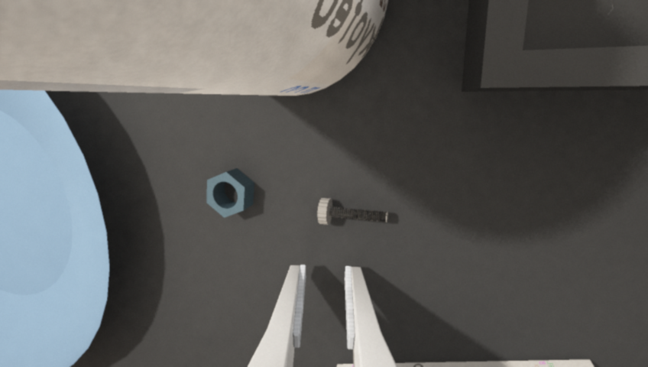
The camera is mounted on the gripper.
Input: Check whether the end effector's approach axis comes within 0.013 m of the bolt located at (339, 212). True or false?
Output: False
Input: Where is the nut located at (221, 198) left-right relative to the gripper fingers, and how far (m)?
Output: Probably 0.042 m left.
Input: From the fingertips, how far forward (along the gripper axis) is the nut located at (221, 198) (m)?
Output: 0.020 m from the fingertips.
